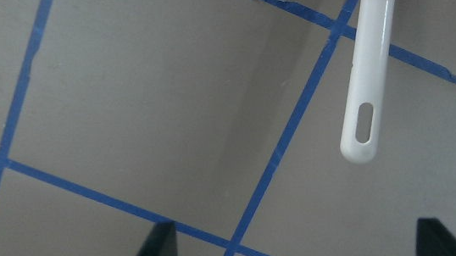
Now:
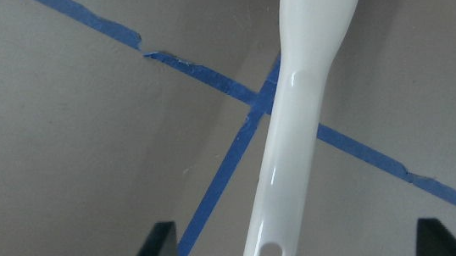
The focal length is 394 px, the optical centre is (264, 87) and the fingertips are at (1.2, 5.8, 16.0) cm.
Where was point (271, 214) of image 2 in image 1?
[364, 84]
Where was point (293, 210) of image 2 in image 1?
[379, 82]
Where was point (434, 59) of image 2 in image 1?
out of view
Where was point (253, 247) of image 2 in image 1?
[353, 106]
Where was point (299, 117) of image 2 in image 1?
[379, 20]
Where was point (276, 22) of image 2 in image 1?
out of view
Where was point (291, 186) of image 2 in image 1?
[377, 67]
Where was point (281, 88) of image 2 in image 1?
[365, 2]
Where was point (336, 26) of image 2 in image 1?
out of view
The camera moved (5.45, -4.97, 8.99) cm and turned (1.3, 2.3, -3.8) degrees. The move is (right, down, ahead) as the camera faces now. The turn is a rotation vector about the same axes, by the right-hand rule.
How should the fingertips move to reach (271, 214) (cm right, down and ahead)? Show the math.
In image 1: (364, 84)
Lens distortion: small
Corrected for the turn = (364, 84) rotated by (-1.3, -2.3, 3.8) degrees = (347, 99)
Disparity in y = 99 - 214 = -115 px
Pixels from centre = 99 - 87 = 12 px
Depth = (focal length * move down - pixels from centre * move ahead) / disparity = (394 * (-4.97) - 12 * 8.99) / (-115) = (-1958.18 - 107.88) / (-115) = -2066.06 / (-115) = 18.0 cm
Right of the camera = (x - centre x) * depth / focal length = (271 - 264) * 18.0 / 394 = 0.3 cm
Down from the camera = (y - centre y) * depth / focal length = (214 - 87) * 18.0 / 394 = 5.8 cm
Offset = (right, down, depth) - fingertips = (0.3, 5.8, 18.0) - (1.2, 5.8, 16.0) = (-0.9, 0.0, 2.0) cm
Would the fingertips close on that exact spot? no
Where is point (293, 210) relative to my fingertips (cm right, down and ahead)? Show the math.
In image 1: (379, 82)
Lens distortion: small
Corrected for the turn = (379, 82) rotated by (-1.3, -2.3, 3.8) degrees = (362, 98)
Disparity in y = 98 - 210 = -112 px
Pixels from centre = 98 - 87 = 11 px
Depth = (focal length * move down - pixels from centre * move ahead) / disparity = (394 * (-4.97) - 11 * 8.99) / (-112) = (-1958.18 - 98.89) / (-112) = -2057.07 / (-112) = 18.4 cm
Right of the camera = (x - centre x) * depth / focal length = (293 - 264) * 18.4 / 394 = 1.4 cm
Down from the camera = (y - centre y) * depth / focal length = (210 - 87) * 18.4 / 394 = 5.7 cm
Offset = (right, down, depth) - fingertips = (1.4, 5.7, 18.4) - (1.2, 5.8, 16.0) = (0.2, -0.1, 2.4) cm
Would the fingertips close on that exact spot? no
